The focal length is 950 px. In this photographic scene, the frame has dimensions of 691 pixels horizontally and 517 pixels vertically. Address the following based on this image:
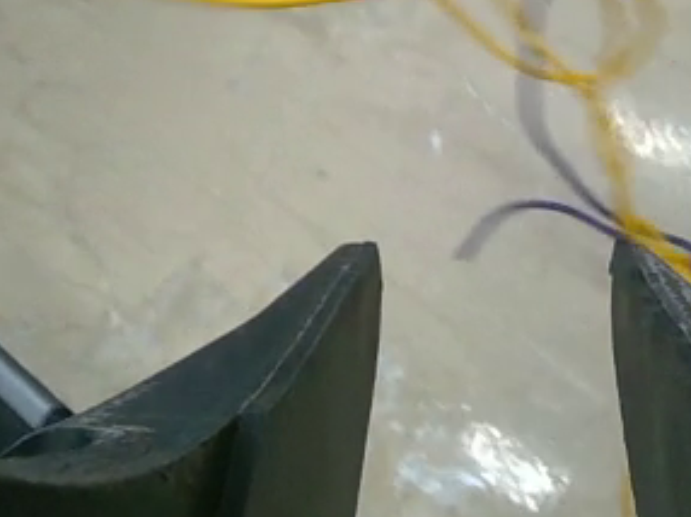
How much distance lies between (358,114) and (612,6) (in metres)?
0.093

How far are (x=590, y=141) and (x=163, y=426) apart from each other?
214mm

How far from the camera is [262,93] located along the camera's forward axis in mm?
347

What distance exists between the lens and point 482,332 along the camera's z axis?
0.920 ft

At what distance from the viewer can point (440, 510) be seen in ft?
0.907

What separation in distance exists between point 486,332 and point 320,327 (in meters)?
0.177

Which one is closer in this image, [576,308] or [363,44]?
[576,308]

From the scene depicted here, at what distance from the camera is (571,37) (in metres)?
0.283

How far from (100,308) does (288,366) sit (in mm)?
283

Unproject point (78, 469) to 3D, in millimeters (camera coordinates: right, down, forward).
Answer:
(-17, 13, 66)

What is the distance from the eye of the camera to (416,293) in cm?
29.5

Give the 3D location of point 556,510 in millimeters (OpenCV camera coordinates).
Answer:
(57, 68, 258)

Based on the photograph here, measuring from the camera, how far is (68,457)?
0.071 metres

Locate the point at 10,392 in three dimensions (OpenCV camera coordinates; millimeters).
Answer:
(-120, 48, 378)

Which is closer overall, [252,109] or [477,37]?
[477,37]

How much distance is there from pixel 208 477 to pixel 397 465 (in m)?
0.223

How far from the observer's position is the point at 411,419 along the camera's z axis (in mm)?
287

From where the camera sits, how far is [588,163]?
272mm

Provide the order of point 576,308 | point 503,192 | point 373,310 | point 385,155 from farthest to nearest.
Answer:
point 385,155, point 503,192, point 576,308, point 373,310

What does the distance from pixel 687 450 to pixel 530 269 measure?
0.188 meters

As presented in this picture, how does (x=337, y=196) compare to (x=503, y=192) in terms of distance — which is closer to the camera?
(x=503, y=192)

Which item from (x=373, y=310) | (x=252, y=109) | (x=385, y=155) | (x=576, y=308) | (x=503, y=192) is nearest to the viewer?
(x=373, y=310)

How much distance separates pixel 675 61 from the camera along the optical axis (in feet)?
0.859
